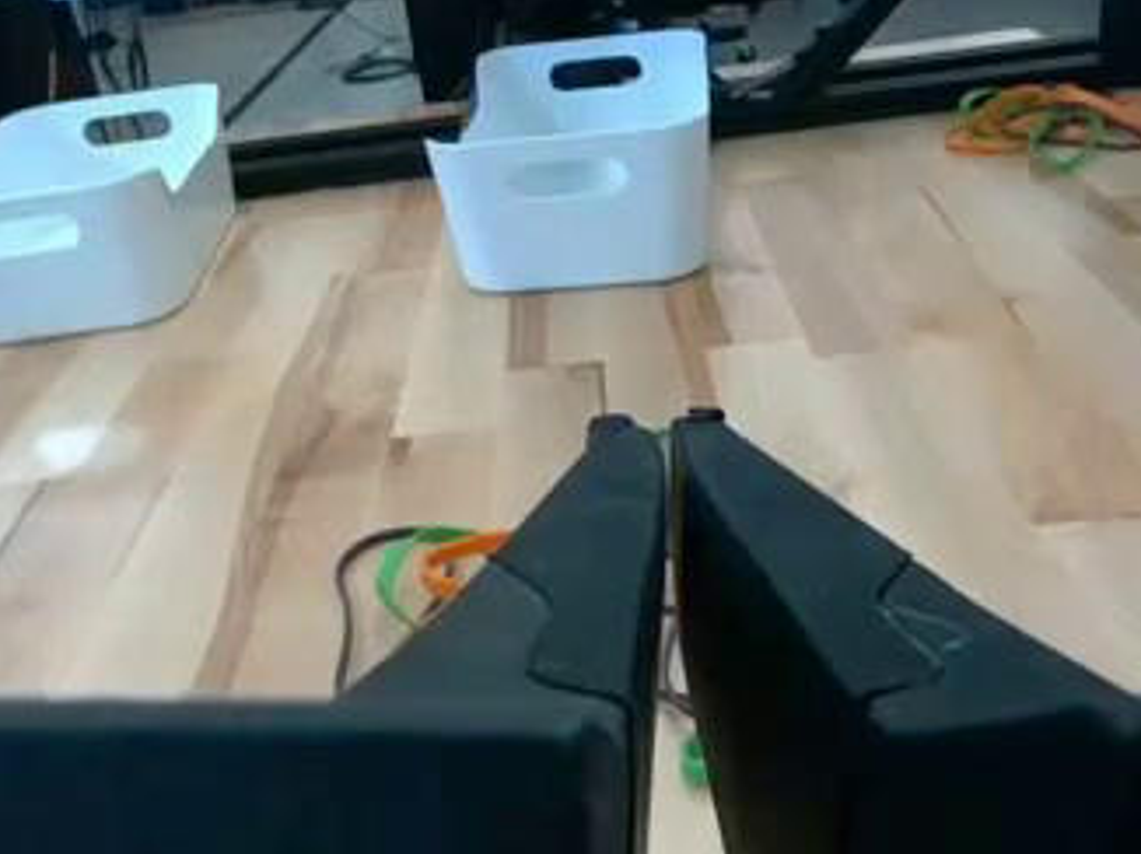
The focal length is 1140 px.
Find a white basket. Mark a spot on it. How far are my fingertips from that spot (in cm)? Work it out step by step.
Where the fingertips would meet: at (667, 465), depth ~ 11.0 cm
White basket: at (572, 173), depth ~ 53.4 cm
Forward = object depth - fingertip depth = 53.4 - 11.0 = 42.4 cm
Right of the fingertips ~ -0.5 cm
Down from the fingertips ~ -6.3 cm
Distance = sqrt(forward**2 + right**2 + down**2) = sqrt(42.4**2 + (-0.5)**2 + (-6.3)**2) = 42.9 cm
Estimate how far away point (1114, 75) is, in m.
0.73
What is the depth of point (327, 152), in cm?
78.8
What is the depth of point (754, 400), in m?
0.45
